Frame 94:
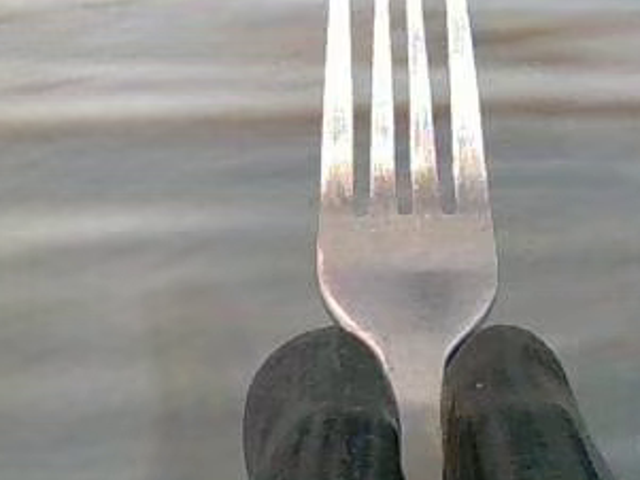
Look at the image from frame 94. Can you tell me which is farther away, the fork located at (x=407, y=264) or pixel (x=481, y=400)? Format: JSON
{"answer": "fork located at (x=407, y=264)"}
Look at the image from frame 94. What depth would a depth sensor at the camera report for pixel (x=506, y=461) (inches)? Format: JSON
{"answer_in": 2.7}
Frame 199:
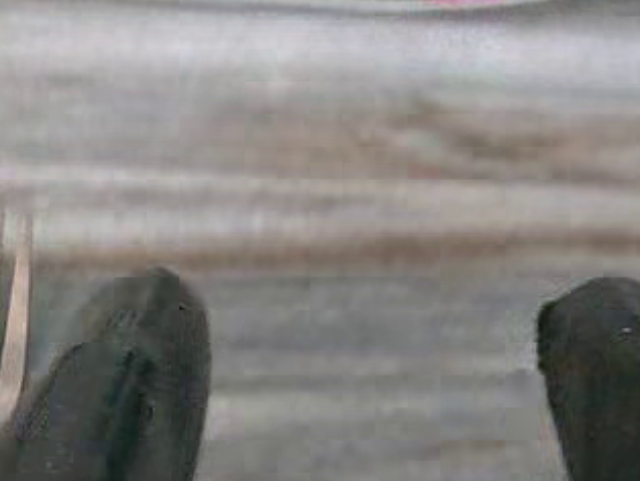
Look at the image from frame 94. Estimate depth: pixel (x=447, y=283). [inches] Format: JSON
{"answer_in": 4.3}
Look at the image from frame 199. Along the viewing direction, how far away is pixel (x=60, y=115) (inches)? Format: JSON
{"answer_in": 8.6}
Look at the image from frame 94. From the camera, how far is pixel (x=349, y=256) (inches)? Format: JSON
{"answer_in": 4.5}
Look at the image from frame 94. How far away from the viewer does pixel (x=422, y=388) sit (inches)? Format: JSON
{"answer_in": 3.9}
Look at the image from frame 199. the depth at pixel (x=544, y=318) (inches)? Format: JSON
{"answer_in": 4.2}
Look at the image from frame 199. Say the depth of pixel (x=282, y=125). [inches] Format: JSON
{"answer_in": 9.1}
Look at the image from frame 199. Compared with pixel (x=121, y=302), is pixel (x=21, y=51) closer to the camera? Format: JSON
{"answer": false}
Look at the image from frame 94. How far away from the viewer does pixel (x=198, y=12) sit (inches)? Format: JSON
{"answer_in": 12.4}
